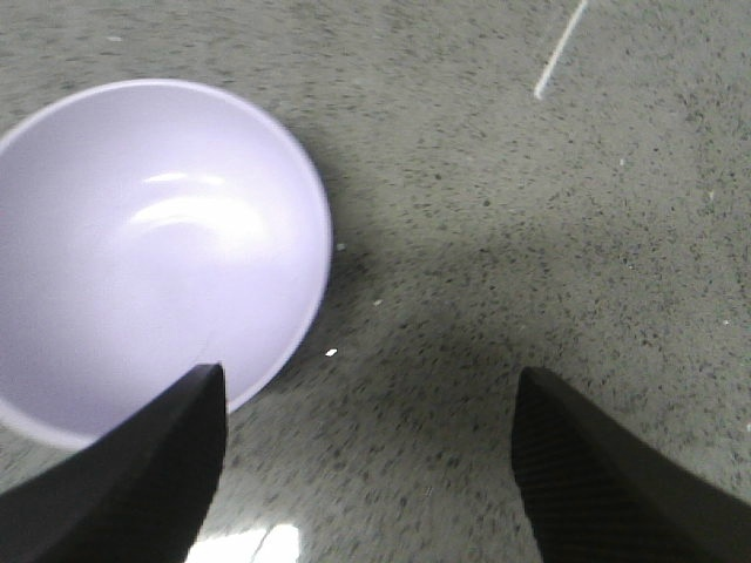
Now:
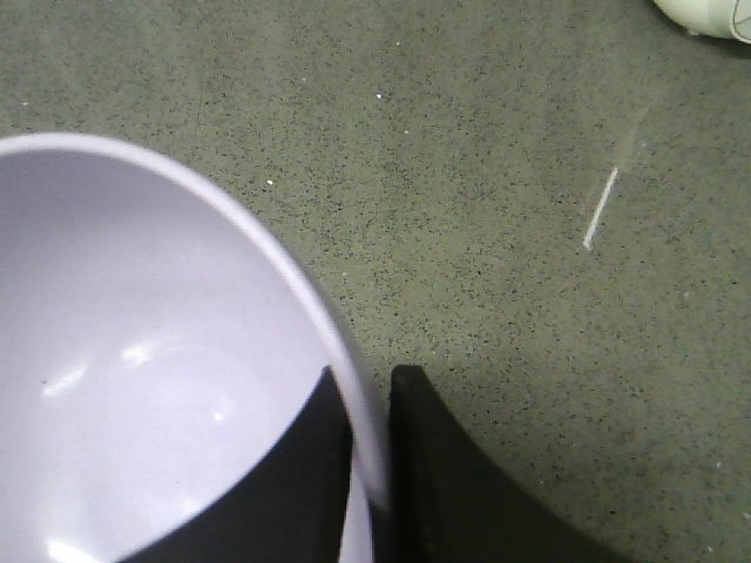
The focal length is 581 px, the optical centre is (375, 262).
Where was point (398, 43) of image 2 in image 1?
out of view
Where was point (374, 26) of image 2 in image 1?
out of view
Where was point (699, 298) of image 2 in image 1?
[728, 200]
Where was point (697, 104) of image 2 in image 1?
out of view
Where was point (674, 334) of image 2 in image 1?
[696, 254]
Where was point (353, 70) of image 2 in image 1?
out of view
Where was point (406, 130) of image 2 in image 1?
out of view
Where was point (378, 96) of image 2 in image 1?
out of view
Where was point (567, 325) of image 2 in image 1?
[558, 250]
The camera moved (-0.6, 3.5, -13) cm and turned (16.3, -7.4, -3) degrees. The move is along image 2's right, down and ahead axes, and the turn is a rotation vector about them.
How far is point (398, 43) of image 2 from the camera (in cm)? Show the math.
Match in image 1: out of view, so can't triangulate
Depth by eye ≈ 54.8 cm
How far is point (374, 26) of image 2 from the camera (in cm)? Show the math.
Match in image 1: out of view, so can't triangulate
Depth by eye ≈ 56.2 cm
